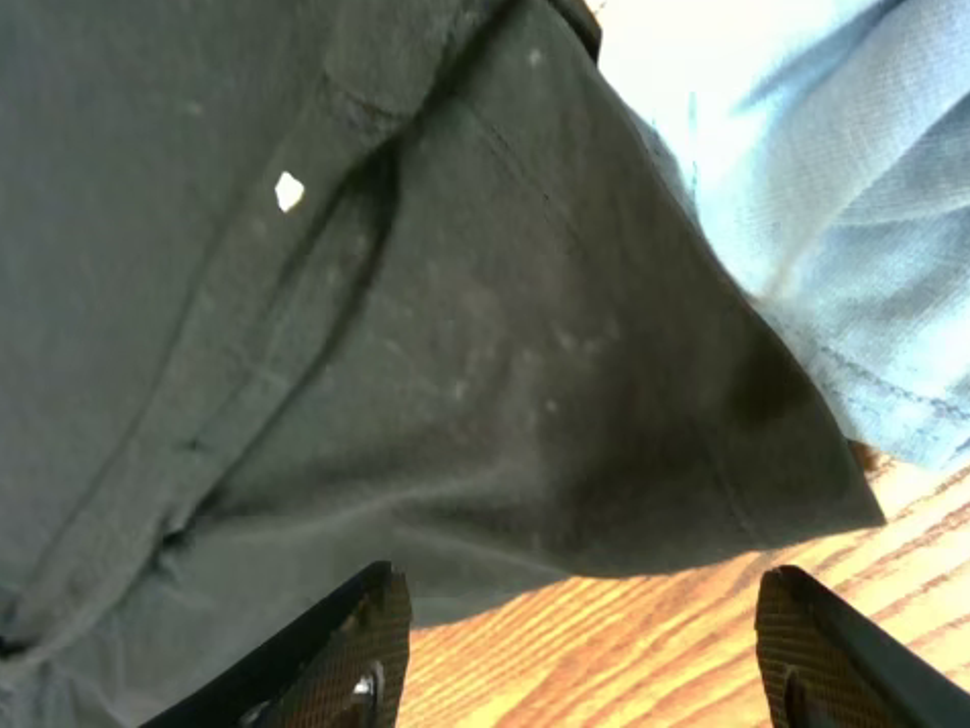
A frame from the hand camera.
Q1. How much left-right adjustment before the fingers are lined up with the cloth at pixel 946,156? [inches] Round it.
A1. 2in to the right

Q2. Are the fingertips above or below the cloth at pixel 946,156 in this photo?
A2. below

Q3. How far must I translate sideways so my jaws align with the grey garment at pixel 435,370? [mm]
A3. 33mm to the left

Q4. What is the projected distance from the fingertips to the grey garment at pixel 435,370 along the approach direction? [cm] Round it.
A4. around 6cm

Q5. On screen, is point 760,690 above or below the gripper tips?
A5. below

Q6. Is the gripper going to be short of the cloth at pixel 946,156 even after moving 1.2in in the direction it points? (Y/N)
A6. N

